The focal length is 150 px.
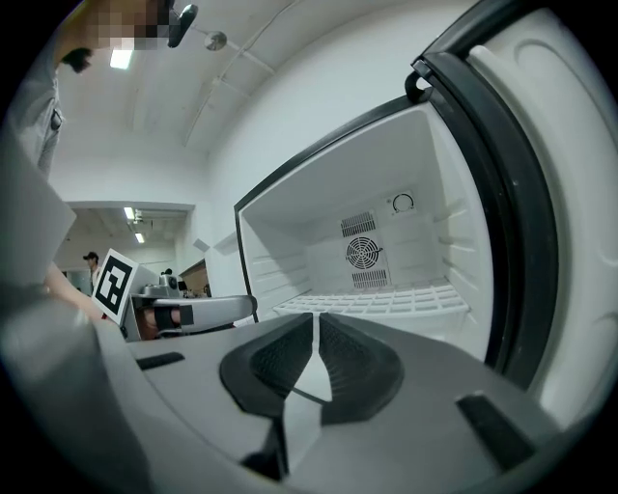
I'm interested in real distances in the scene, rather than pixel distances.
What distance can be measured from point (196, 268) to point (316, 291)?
3871 millimetres

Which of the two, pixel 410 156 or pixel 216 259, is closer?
pixel 410 156

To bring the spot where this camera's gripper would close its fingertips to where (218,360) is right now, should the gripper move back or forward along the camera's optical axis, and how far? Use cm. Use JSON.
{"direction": "back", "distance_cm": 6.8}

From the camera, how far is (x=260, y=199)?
27.1 cm

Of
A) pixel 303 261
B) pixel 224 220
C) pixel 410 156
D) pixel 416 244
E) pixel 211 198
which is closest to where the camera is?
pixel 410 156

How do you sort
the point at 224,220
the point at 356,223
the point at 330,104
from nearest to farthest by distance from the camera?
the point at 356,223, the point at 330,104, the point at 224,220

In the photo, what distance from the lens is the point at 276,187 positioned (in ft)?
0.790

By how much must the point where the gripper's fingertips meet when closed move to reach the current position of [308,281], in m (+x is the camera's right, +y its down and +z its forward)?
(-0.003, 0.079, 0.333)

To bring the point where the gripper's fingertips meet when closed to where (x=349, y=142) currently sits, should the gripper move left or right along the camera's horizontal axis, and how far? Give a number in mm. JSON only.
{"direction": "right", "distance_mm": 54}

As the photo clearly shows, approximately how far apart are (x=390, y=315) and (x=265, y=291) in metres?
0.261

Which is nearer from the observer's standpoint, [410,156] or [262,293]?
[410,156]

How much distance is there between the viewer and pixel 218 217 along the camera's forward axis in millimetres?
1749

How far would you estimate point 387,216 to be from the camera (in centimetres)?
32.0

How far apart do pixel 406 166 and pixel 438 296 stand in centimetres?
21.7

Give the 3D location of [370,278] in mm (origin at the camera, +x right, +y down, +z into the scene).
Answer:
(149, 101, 349)

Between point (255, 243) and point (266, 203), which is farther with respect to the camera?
point (255, 243)

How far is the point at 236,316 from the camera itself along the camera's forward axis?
123 millimetres

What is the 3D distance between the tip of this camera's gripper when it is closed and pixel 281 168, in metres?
0.212

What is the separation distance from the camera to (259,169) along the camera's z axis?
1.206 meters

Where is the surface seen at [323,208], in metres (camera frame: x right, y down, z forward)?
(0.032, -0.081, 0.382)

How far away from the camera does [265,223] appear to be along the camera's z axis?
1.174 ft

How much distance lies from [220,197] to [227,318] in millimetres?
2040

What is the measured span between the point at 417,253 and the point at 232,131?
2.378 m

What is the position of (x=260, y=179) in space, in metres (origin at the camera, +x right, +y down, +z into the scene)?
(-0.458, -0.524, 1.197)

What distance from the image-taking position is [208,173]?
6.712ft

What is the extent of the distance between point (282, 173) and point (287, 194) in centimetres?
5.1

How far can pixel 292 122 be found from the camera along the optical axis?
38.23 inches
